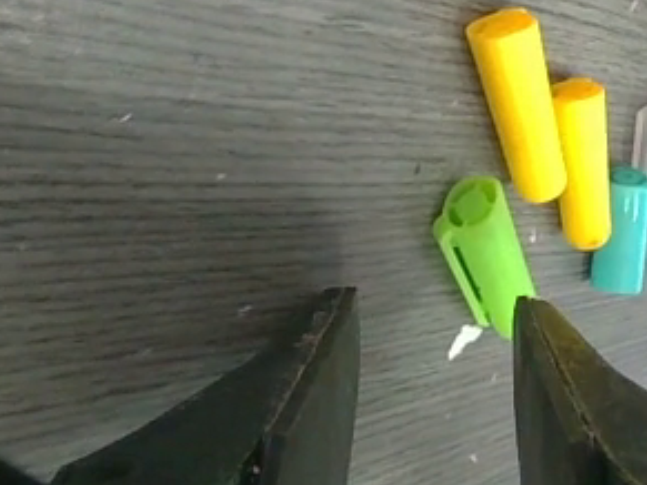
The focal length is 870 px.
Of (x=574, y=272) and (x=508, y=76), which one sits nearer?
(x=508, y=76)

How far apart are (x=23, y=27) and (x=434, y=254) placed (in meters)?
0.089

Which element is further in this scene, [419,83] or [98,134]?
[419,83]

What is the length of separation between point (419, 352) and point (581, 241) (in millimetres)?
46

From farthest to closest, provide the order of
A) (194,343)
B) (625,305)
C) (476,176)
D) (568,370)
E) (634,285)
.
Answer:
(625,305), (634,285), (476,176), (194,343), (568,370)

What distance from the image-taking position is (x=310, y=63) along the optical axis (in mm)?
129

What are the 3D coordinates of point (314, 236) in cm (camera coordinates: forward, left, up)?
(14.3, 0.1, 0.1)

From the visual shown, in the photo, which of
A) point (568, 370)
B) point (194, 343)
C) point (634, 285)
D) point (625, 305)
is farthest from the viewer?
point (625, 305)

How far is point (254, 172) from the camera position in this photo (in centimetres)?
13.0

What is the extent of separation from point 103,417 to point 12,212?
0.035 metres

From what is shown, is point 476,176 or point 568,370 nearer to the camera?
point 568,370

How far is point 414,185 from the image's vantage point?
15.5 centimetres

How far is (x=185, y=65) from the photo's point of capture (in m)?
0.116

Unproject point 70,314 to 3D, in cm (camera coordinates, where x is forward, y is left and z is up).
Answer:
(11.8, 3.2, -0.9)

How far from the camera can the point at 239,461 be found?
0.259ft

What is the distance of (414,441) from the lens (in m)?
0.186

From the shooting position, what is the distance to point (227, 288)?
0.442 feet

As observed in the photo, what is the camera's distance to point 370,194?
0.485 feet

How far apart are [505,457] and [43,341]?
0.444ft

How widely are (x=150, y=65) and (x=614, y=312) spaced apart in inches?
6.34

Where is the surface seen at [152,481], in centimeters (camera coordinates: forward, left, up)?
(7.2, 1.3, -1.9)

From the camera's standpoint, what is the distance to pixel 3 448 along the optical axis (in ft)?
0.391

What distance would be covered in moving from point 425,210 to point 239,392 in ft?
0.230
